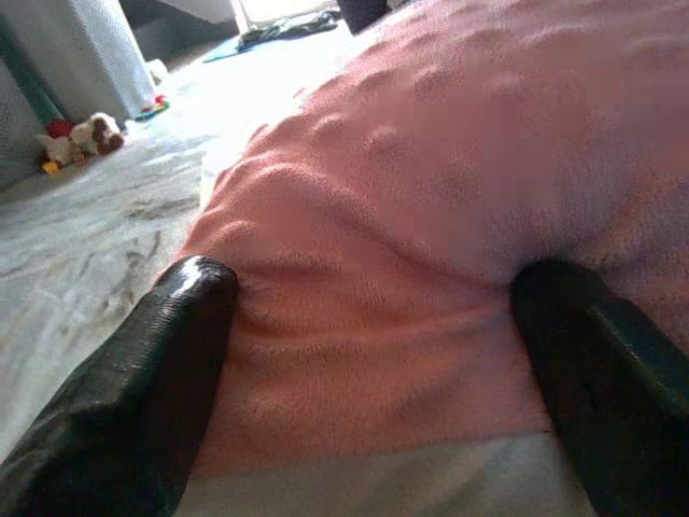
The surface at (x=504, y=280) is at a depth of 3.7 inches.
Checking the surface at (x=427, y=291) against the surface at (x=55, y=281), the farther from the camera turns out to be the surface at (x=55, y=281).
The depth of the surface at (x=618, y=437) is 2.5 inches.
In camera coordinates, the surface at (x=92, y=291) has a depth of 30.7 inches.
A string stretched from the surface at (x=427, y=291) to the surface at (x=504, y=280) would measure 0.7 inches.
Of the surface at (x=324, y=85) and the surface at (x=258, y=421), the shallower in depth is the surface at (x=258, y=421).
